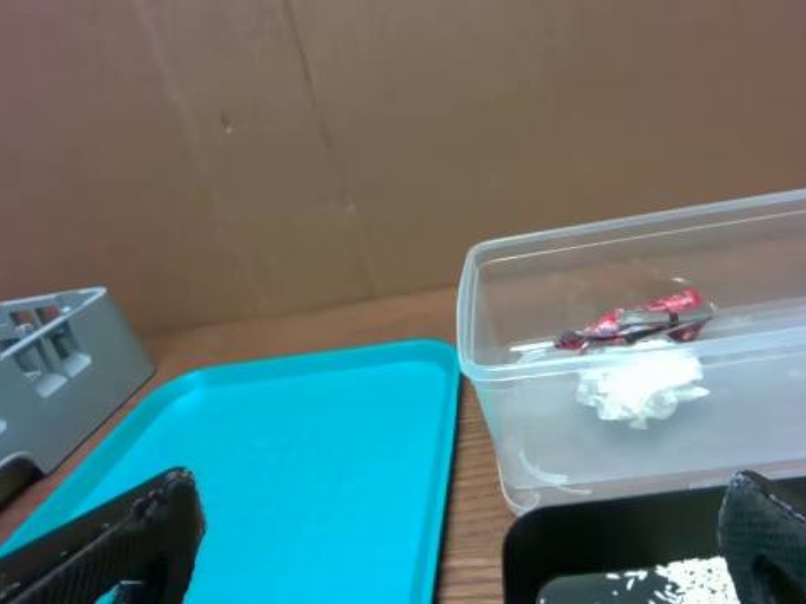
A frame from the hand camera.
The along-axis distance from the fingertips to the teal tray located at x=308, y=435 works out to 0.277m.
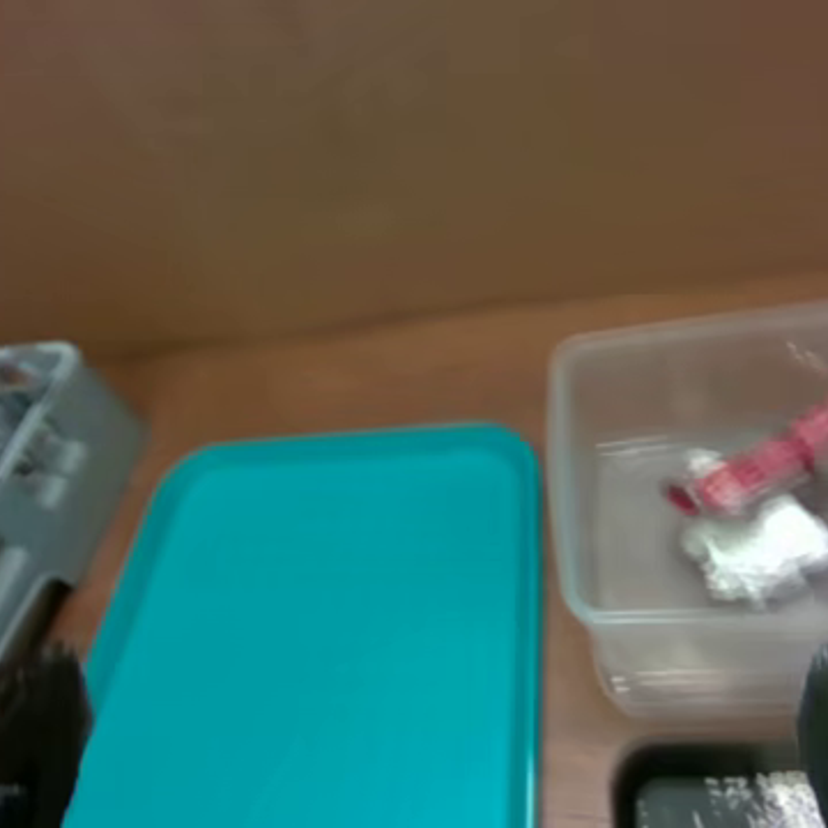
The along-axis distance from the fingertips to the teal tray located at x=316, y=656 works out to 0.298m.
